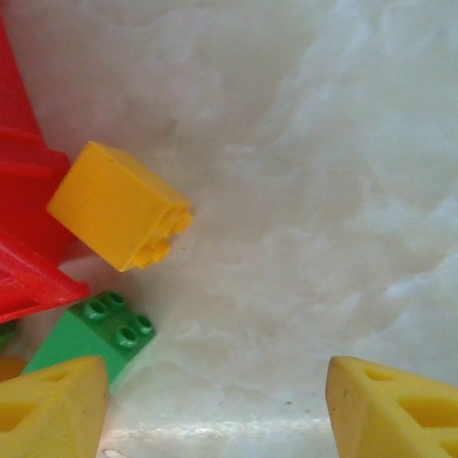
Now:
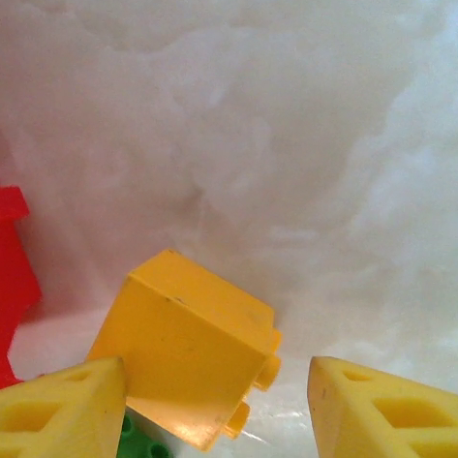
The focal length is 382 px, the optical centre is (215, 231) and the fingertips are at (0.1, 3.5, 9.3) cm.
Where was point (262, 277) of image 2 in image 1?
[219, 182]
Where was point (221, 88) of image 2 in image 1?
[188, 48]
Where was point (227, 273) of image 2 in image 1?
[194, 180]
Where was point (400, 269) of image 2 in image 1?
[316, 171]
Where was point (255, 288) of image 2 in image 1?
[214, 190]
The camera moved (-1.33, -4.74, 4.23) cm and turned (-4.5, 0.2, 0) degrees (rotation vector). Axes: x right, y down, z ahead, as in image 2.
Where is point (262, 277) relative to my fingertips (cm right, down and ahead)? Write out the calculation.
Same point in image 1: (219, 182)
Lens distortion: small
Without the rotation = (219, 182) rotated by (4.5, -0.2, 0) degrees = (218, 151)
Disparity in y = 151 - 277 = -126 px
Pixels from centre = 151 - 231 = -80 px
Depth = (focal length * move down - pixels from centre * move ahead) / disparity = (382 * (-4.74) - (-80) * 4.23) / (-126) = (-1810.68 - (-338.4)) / (-126) = -1472.28 / (-126) = 11.7 cm
Right of the camera = (x - centre x) * depth / focal length = (262 - 215) * 11.7 / 382 = 1.4 cm
Down from the camera = (y - centre y) * depth / focal length = (277 - 231) * 11.7 / 382 = 1.4 cm
From the fingertips = (right, down, depth) - fingertips = (1.4, 1.4, 11.7) - (0.1, 3.5, 9.3) = (1.3, -2.1, 2.4) cm
Between the fingers? no
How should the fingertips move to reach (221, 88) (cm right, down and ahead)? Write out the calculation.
Same point in image 1: (188, 48)
Lens distortion: small
Without the rotation = (188, 48) rotated by (4.5, -0.2, 0) degrees = (185, 10)
Disparity in y = 10 - 88 = -78 px
Pixels from centre = 10 - 231 = -221 px
Depth = (focal length * move down - pixels from centre * move ahead) / disparity = (382 * (-4.74) - (-221) * 4.23) / (-78) = (-1810.68 - (-934.83)) / (-78) = -875.85 / (-78) = 11.2 cm
Right of the camera = (x - centre x) * depth / focal length = (221 - 215) * 11.2 / 382 = 0.2 cm
Down from the camera = (y - centre y) * depth / focal length = (88 - 231) * 11.2 / 382 = -4.2 cm
From the fingertips = (right, down, depth) - fingertips = (0.2, -4.2, 11.2) - (0.1, 3.5, 9.3) = (0.1, -7.7, 1.9) cm
Between the fingers? no
